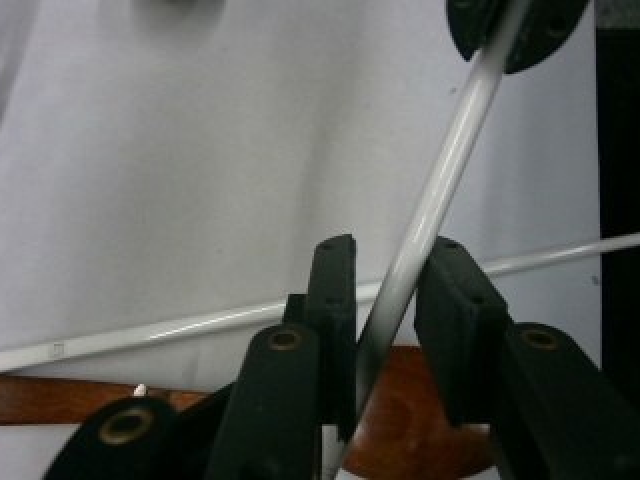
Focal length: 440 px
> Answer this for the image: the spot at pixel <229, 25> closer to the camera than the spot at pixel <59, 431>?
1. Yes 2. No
2
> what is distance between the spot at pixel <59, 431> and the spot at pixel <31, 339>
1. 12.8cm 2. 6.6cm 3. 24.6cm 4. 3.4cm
4
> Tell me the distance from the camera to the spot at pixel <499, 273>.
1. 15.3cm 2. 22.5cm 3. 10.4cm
1
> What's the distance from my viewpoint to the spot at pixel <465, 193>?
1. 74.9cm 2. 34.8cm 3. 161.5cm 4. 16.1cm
4
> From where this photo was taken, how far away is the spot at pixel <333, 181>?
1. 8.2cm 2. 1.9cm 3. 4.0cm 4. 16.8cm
4
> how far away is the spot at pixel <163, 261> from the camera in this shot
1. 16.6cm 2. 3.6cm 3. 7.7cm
1
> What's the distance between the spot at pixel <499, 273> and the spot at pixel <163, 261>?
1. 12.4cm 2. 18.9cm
1
